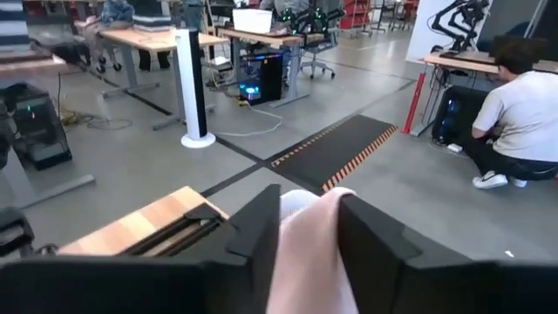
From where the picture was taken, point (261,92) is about 301 centimetres away.
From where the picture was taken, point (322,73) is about 398 centimetres away.
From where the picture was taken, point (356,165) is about 202 centimetres away.
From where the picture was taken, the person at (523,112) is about 155 centimetres away.
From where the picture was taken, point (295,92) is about 314 centimetres away.
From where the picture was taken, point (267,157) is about 209 centimetres away.
